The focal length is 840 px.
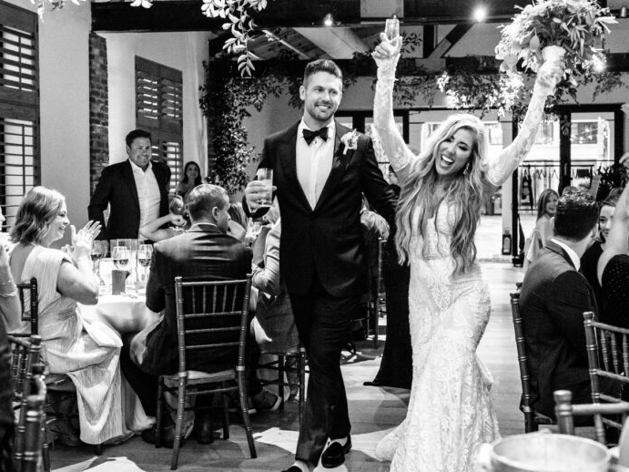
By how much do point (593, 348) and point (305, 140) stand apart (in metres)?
1.66

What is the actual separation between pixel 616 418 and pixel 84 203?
20.1 feet

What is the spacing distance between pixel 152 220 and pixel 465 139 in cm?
437

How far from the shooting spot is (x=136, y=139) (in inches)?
275

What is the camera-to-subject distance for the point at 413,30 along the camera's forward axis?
1585 centimetres

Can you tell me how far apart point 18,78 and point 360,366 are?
12.2ft

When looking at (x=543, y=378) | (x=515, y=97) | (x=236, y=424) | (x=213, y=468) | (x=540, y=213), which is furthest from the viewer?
(x=515, y=97)

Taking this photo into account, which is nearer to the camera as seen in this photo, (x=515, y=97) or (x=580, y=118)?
(x=515, y=97)

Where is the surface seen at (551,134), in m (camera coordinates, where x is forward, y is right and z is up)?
(25.46, 7.29, 3.13)

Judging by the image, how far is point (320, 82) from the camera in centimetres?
359

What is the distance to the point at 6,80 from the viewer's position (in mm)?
6972

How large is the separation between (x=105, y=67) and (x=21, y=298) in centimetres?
537

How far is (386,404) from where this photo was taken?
17.2 feet

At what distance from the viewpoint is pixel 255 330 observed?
15.0ft

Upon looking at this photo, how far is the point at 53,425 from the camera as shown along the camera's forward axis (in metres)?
4.35

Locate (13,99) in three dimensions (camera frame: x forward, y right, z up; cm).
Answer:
(705, -246, 112)

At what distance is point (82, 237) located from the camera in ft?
13.5

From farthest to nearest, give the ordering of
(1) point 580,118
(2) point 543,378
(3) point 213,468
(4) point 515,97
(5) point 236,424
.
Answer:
1. (1) point 580,118
2. (4) point 515,97
3. (5) point 236,424
4. (3) point 213,468
5. (2) point 543,378

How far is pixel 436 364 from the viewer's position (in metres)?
3.28

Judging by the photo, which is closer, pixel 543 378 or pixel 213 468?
pixel 543 378

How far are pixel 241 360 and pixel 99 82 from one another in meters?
5.28

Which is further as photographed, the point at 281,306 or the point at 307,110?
the point at 281,306

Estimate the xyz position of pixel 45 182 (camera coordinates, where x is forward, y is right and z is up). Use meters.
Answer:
(7.62, -2.38, 0.47)
